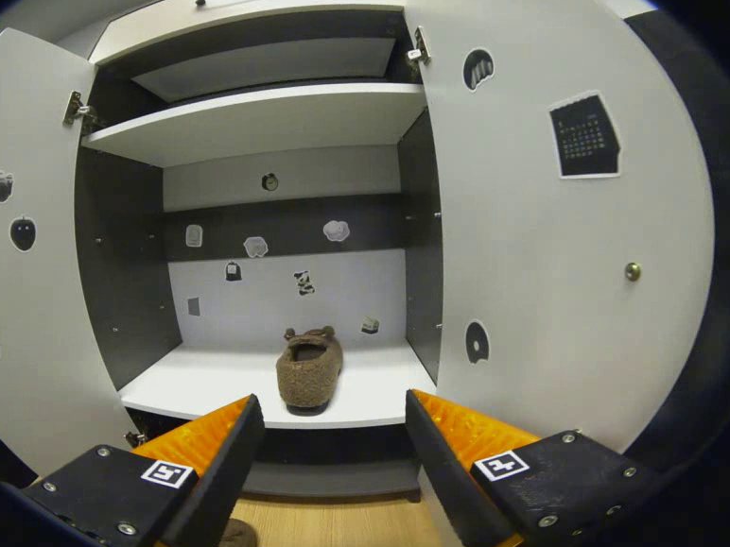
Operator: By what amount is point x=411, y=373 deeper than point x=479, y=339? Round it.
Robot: approx. 25 centimetres
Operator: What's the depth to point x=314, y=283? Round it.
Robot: approx. 61 centimetres
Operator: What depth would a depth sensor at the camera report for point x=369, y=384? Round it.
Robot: approx. 47 centimetres
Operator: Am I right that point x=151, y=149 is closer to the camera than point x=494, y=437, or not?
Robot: no
